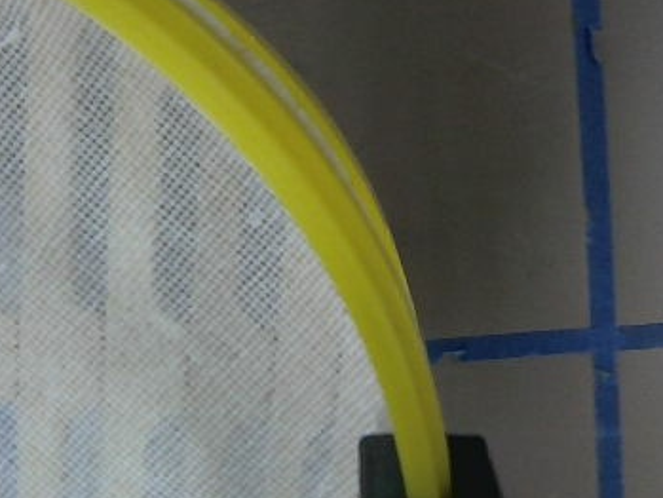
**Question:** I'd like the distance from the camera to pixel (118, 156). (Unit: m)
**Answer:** 0.162 metres.

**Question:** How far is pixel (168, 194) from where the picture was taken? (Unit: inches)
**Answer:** 6.5 inches.

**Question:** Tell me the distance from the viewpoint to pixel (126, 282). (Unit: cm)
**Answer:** 17.2 centimetres.

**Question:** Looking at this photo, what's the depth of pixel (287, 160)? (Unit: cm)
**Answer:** 12.5 centimetres.

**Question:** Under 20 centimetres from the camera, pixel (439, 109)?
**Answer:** Nope.

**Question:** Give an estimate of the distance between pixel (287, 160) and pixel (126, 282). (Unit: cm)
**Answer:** 6.0 centimetres.

